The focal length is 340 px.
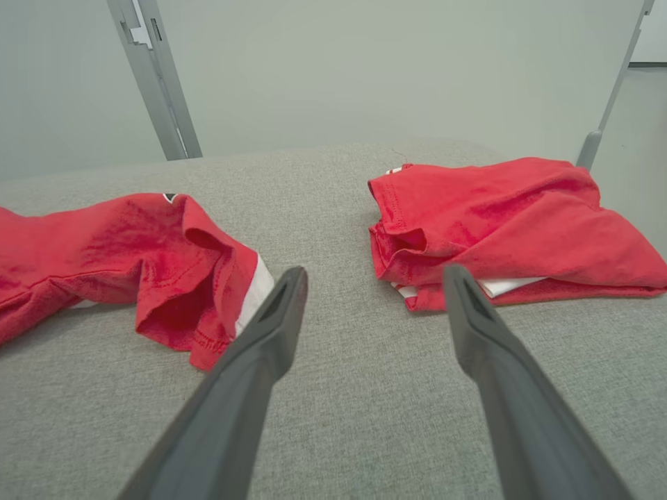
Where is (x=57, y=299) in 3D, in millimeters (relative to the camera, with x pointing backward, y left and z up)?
(-219, 167, -30)

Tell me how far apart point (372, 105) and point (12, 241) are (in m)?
0.655

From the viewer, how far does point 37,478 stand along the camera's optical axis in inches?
6.58

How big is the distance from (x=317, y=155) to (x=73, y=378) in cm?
32.1

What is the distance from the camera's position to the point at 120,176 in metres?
0.410

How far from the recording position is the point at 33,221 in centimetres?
24.0

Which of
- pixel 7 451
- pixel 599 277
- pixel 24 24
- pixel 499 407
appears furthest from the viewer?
pixel 24 24

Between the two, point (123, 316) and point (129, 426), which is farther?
point (123, 316)

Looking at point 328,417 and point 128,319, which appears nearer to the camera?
point 328,417

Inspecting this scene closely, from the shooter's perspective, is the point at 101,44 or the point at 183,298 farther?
the point at 101,44

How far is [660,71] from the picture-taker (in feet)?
9.200

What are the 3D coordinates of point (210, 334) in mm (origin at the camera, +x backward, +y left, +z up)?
(-199, 68, -47)

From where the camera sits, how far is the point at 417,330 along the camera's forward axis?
21.0cm

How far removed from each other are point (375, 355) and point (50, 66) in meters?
0.776

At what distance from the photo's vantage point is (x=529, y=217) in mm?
224

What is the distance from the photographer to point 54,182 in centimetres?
41.5

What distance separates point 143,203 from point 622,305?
31.4 cm

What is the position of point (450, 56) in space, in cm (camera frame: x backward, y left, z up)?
(-67.8, -24.0, 39.6)

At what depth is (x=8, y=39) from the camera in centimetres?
59.3

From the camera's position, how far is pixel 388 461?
0.532 ft

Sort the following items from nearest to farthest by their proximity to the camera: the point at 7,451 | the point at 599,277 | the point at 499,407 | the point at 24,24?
the point at 499,407 → the point at 7,451 → the point at 599,277 → the point at 24,24

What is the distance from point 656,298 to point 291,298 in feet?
0.880

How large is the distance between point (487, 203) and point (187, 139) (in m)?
0.677
